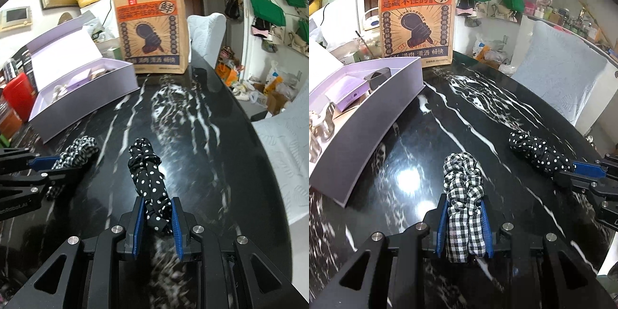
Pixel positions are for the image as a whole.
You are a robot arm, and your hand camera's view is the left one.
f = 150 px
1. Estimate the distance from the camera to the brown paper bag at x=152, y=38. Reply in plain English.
0.255 m, roughly.
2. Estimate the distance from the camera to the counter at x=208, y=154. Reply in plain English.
0.158 m, roughly.
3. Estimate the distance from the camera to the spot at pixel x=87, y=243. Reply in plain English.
0.063 m, roughly.
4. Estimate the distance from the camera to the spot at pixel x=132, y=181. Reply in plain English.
0.151 m, roughly.
